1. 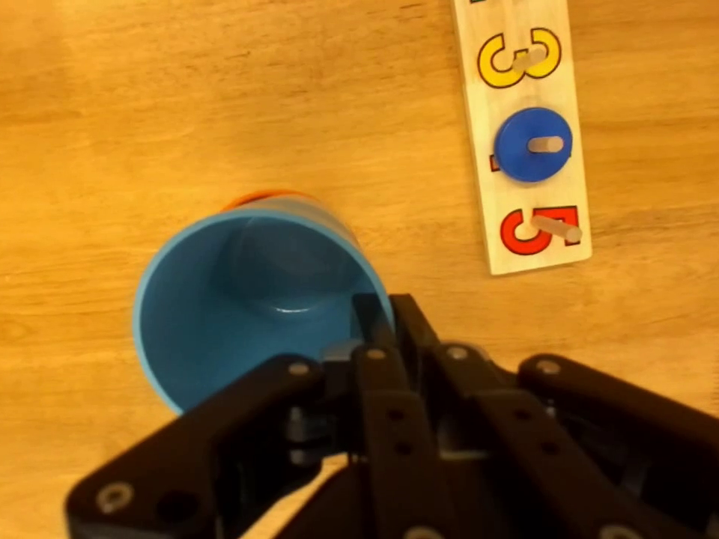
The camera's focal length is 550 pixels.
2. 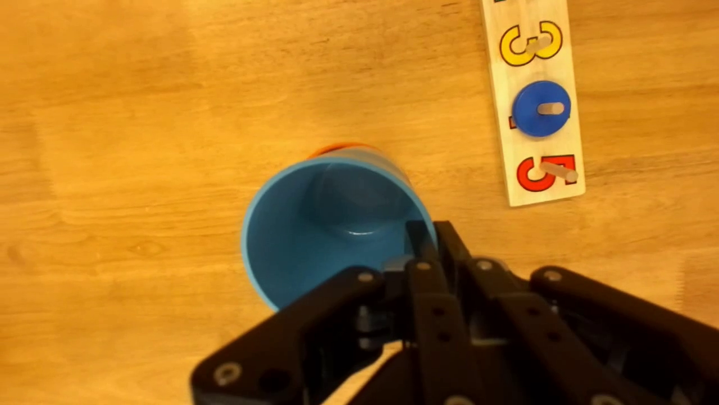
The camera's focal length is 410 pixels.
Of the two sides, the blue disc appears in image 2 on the right.
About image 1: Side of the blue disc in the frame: right.
